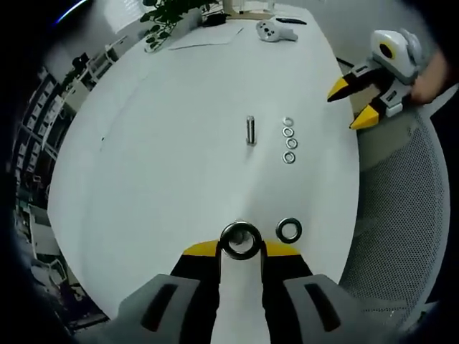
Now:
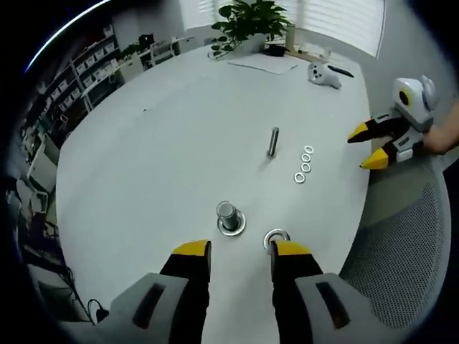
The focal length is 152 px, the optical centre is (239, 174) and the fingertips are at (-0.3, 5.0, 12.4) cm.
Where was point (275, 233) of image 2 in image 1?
[285, 222]
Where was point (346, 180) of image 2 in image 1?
[335, 144]
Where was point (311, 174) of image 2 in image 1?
[299, 149]
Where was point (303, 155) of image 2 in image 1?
[284, 129]
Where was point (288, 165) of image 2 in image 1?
[272, 146]
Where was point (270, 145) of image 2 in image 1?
[248, 134]
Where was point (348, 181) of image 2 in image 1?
[337, 144]
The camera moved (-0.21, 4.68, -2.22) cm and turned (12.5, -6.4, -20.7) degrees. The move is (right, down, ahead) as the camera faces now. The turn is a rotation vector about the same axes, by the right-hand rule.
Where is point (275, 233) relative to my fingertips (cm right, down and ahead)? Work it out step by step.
In image 1: (285, 222)
Lens distortion: small
With the camera's turn undone = (285, 222) rotated by (-12.5, 6.4, 20.7) degrees = (281, 283)
Parallax in y = 283 − 233 = 50 px
Pixels from centre = 283 − 174 = 109 px
Depth = (focal length × move down − pixels from centre × move ahead) ÷ parallax = (152 × 4.68 − 109 × (-2.22)) ÷ 50 = (711.36 − (-241.98)) ÷ 50 = 953.34 ÷ 50 = 19.1 cm
Right of the camera ≈ 4.9 cm
Down from the camera ≈ 7.9 cm
From the fingertips = (right, down, depth) − fingertips = (4.9, 7.9, 19.1) − (-0.3, 5.0, 12.4) = (5.2, 2.9, 6.7) cm
If I closed now, would that point be between the fingertips? no
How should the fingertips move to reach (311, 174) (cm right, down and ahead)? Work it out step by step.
In image 1: (299, 149)
Lens distortion: small
With the camera's turn undone = (299, 149) rotated by (-12.5, 6.4, 20.7) degrees = (319, 209)
Parallax in y = 209 − 174 = 35 px
Pixels from centre = 209 − 174 = 35 px
Depth = (focal length × move down − pixels from centre × move ahead) ÷ parallax = (152 × 4.68 − 35 × (-2.22)) ÷ 35 = (711.36 − (-77.7)) ÷ 35 = 789.06 ÷ 35 = 22.5 cm
Right of the camera ≈ 11.7 cm
Down from the camera ≈ 0.0 cm
From the fingertips = (right, down, depth) − fingertips = (11.7, 0.0, 22.5) − (-0.3, 5.0, 12.4) = (12.0, -5.0, 10.1) cm
If I closed now, would that point be between the fingertips? no
